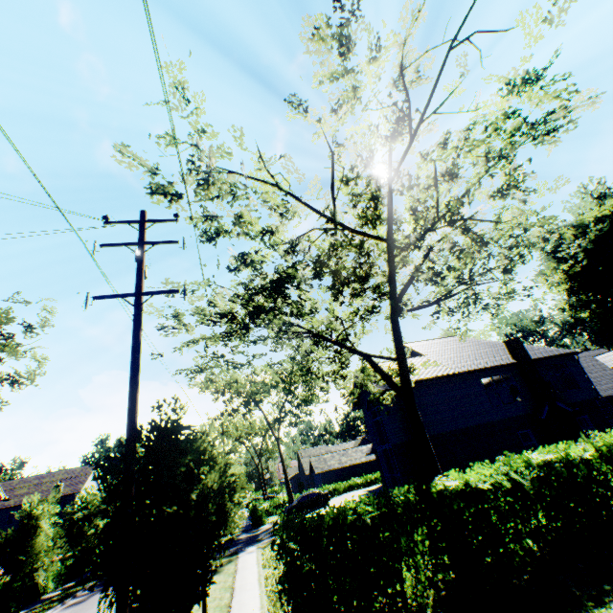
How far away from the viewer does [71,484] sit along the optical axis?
165 ft

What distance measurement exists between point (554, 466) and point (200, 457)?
1084cm

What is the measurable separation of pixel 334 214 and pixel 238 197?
3.52 metres

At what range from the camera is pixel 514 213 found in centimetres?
1345

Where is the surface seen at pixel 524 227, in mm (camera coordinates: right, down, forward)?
(6593, -2391, 9273)

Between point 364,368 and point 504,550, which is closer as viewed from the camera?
point 504,550

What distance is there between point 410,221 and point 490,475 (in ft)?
27.1

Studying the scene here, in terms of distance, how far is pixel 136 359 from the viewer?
23.5 feet

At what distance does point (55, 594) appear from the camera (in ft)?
73.0

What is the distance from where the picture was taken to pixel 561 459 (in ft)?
31.3

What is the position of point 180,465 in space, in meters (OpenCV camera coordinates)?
(-3.30, 4.18, 8.04)

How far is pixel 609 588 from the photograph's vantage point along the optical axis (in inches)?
262

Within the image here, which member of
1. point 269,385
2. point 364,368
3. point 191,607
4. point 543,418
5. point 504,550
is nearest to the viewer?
point 191,607

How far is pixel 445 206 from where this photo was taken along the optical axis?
340 inches

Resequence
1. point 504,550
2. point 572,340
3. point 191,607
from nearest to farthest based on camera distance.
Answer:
point 191,607 → point 504,550 → point 572,340

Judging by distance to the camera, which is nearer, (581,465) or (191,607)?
(191,607)

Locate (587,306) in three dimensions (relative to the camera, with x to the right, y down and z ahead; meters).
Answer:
(49.70, 0.08, 54.19)

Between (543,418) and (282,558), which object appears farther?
(543,418)

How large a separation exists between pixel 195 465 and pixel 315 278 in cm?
713

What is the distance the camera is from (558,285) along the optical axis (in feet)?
173

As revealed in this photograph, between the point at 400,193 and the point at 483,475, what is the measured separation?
859 centimetres

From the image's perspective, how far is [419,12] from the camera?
706 cm

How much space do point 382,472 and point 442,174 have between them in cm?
1969
